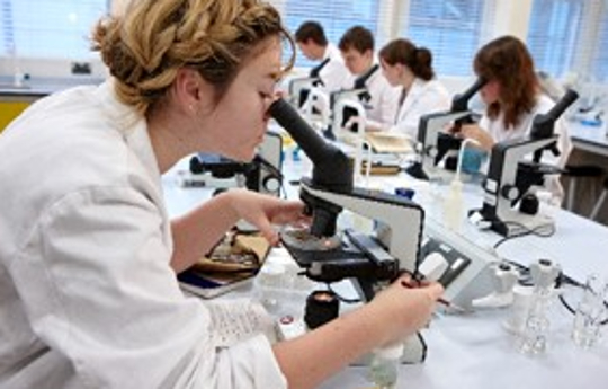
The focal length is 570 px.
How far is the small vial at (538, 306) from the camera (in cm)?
117.0
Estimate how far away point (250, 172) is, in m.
1.643
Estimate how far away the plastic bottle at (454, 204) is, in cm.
169.9
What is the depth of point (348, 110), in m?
2.928
